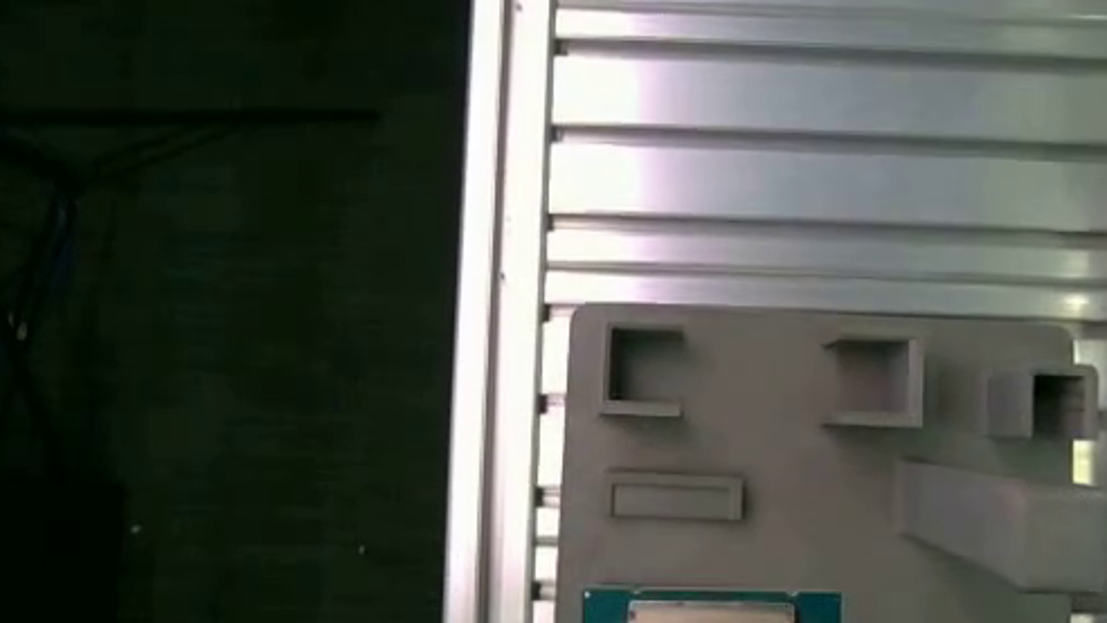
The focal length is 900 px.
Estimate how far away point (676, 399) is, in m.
0.381
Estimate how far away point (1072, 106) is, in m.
0.398
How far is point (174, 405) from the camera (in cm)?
121.4
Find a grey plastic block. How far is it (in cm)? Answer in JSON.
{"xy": [1033, 401], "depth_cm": 37.4}
